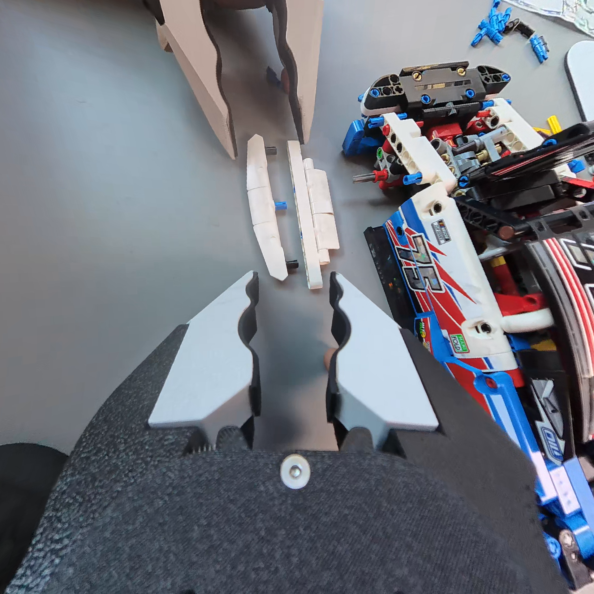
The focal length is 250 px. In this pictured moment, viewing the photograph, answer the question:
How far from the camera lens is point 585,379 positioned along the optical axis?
0.096 metres

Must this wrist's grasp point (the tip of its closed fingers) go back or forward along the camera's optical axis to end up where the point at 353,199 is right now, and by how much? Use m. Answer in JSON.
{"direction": "forward", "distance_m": 0.022}

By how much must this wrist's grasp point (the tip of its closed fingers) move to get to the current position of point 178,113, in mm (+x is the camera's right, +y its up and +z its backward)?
(-80, 109, -16)

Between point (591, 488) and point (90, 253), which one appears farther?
point (90, 253)

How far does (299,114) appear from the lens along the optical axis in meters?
0.153

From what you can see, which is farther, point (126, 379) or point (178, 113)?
point (178, 113)

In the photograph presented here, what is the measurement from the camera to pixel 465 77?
0.523 ft

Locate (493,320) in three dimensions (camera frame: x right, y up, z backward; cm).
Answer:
(9.3, -1.1, -11.7)

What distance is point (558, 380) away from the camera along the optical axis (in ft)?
0.330

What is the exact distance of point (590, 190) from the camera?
0.126m

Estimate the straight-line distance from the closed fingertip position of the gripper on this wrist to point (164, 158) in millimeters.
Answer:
114

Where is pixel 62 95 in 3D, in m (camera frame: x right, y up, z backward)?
(-0.150, 0.129, -0.159)

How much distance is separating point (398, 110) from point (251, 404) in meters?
0.193

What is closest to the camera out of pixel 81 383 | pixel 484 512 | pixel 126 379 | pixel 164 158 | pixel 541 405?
pixel 484 512

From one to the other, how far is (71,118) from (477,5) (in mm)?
347

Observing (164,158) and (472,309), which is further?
(164,158)

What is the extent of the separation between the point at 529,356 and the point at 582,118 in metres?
0.257

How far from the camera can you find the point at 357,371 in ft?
0.247

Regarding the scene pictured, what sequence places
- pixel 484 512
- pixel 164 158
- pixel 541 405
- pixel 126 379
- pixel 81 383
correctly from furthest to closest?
pixel 164 158 → pixel 81 383 → pixel 541 405 → pixel 126 379 → pixel 484 512

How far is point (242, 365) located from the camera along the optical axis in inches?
3.03

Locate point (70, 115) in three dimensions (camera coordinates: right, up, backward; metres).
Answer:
(-0.144, 0.115, -0.158)

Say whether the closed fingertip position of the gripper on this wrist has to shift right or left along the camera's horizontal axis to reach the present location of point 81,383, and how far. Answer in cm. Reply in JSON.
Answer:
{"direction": "left", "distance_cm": 11.5}

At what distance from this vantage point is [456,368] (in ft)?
0.410

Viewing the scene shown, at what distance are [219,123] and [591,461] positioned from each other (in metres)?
0.252

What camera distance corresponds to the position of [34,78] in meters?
0.159

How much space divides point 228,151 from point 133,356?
135 mm

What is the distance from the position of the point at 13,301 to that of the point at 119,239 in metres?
0.062
